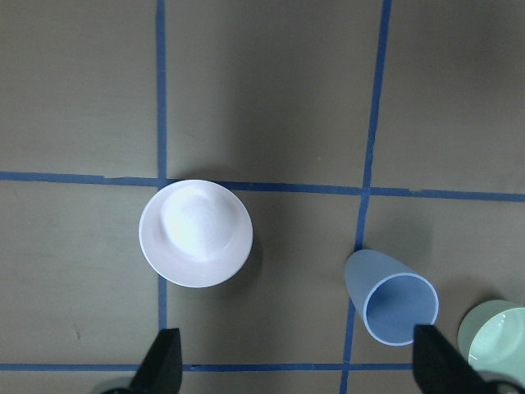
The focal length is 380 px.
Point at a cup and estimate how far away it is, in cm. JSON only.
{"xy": [490, 334], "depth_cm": 52.2}
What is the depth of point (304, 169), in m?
0.45
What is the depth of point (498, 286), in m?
0.52
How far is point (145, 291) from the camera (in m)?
0.47
